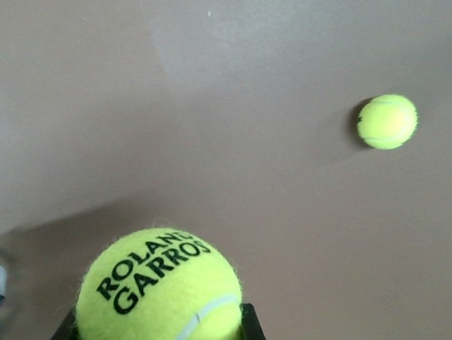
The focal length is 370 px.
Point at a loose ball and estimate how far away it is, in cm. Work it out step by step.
Pixel: (387, 121)
Edges: (387, 94), (387, 150)
Span in pixels = 150 - 94 = 56 px
True span ~ 6.8 cm
Depth = focal length * true span / span in pixels = 370 * 6.8 / 56 = 44.9 cm
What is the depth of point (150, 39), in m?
0.456
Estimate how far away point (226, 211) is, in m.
0.525
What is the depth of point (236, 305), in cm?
13.7
